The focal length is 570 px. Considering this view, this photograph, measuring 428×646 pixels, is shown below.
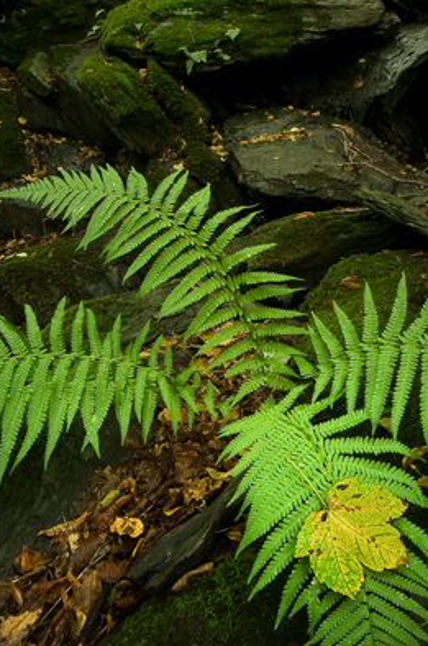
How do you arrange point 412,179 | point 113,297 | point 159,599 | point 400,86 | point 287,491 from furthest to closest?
point 400,86
point 412,179
point 113,297
point 159,599
point 287,491

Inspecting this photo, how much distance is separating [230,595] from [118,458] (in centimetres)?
78

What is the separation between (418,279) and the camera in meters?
2.55

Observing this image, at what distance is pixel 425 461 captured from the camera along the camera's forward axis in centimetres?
203

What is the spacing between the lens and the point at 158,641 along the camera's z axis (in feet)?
6.22

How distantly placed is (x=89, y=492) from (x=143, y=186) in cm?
117

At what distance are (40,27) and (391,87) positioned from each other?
4023 mm

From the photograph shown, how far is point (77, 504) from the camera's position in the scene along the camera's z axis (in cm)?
240

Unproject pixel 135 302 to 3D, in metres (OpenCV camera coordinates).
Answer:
(-0.43, -0.15, 3.23)

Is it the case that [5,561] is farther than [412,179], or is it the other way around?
[412,179]

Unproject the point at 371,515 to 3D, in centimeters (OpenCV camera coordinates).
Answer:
(38, 43, 156)

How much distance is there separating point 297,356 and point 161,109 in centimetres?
391

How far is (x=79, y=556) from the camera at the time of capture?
2.24 meters

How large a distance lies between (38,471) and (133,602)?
700 mm

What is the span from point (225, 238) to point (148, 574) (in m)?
1.05

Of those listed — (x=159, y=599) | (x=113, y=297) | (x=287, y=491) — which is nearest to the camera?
(x=287, y=491)

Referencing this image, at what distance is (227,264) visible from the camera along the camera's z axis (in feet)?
6.70

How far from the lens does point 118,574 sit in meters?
2.14

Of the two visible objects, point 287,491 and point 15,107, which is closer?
point 287,491

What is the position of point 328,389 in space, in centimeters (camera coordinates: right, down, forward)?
(45, 22, 237)

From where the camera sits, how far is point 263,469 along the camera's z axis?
162 centimetres

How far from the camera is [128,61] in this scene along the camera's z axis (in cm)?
538
